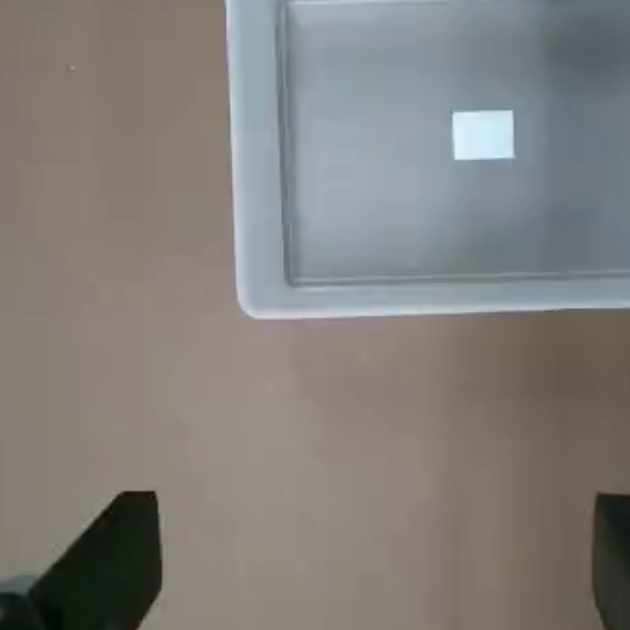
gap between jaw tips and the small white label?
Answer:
43 cm.
